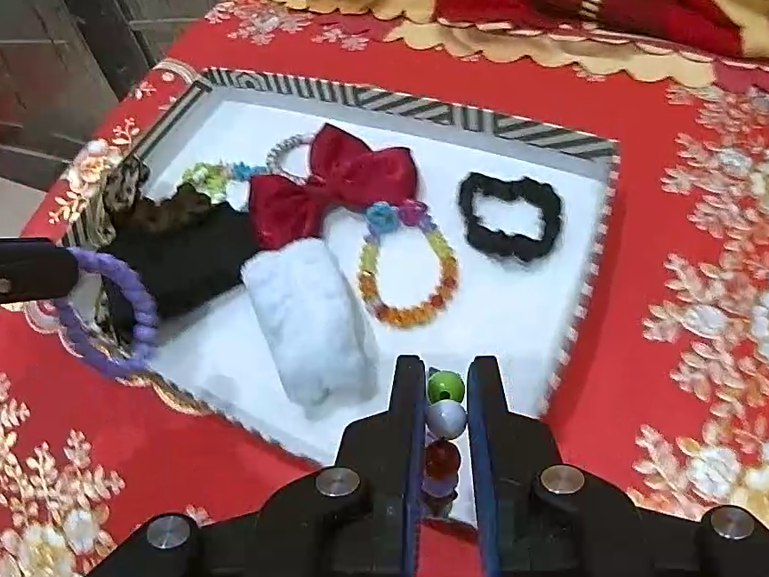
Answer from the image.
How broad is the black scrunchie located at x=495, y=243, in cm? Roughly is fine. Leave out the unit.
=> 6
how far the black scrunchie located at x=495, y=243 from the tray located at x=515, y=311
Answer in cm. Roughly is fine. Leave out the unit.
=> 4
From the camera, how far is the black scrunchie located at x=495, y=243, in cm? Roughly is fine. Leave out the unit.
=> 30
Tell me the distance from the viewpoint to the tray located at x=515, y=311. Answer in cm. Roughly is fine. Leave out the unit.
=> 29
